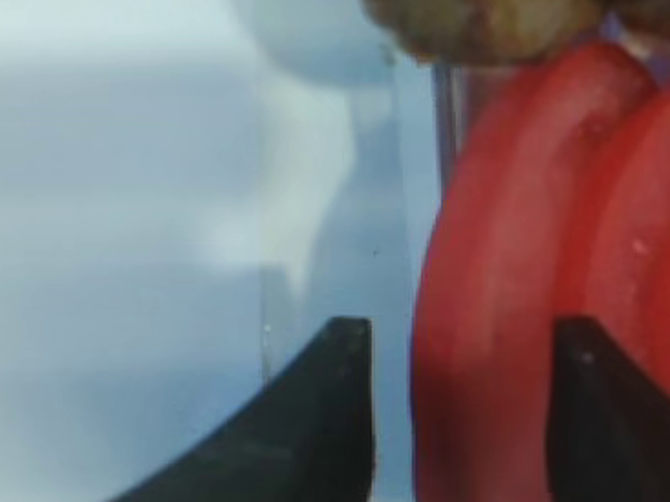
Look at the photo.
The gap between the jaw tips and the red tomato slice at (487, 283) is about 0.020 meters.
